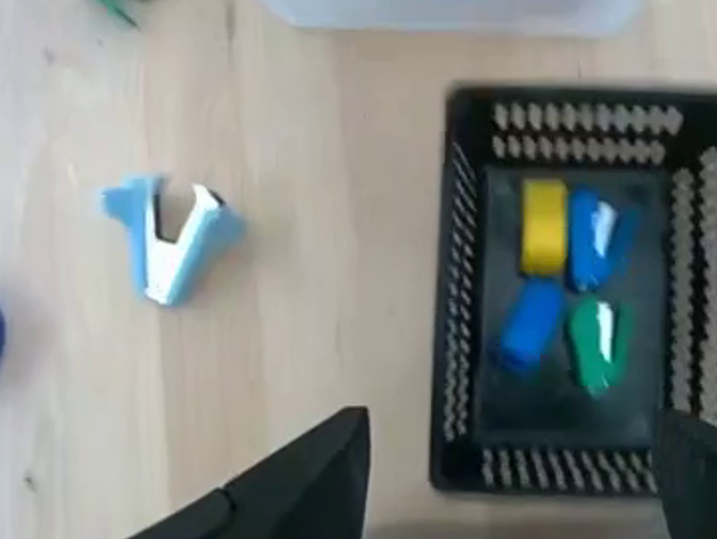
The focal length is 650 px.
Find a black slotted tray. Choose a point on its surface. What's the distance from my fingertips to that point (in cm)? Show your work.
Where the fingertips would meet: at (520, 437), depth ≈ 10.9 cm
Black slotted tray: at (529, 438), depth ≈ 28.5 cm
Ahead = object depth - fingertip depth = 28.5 - 10.9 = 17.6 cm
Right of the fingertips ≈ 2.1 cm
Down from the fingertips ≈ 3.1 cm
Total distance = sqrt(ahead^2 + right^2 + down^2) = sqrt(17.6^2 + 2.1^2 + 3.1^2) = 18.0 cm
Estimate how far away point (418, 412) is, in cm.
29.0
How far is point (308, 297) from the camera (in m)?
0.295
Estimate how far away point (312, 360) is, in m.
0.293
